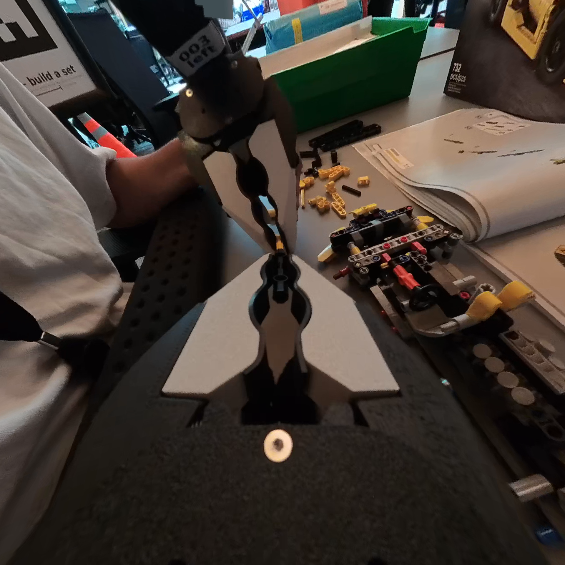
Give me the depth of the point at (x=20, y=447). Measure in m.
approx. 0.147 m
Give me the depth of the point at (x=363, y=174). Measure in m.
approx. 0.335 m
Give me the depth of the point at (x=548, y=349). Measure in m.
approx. 0.122 m
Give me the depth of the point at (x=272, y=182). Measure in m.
approx. 0.176 m
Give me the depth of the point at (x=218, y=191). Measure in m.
approx. 0.186 m
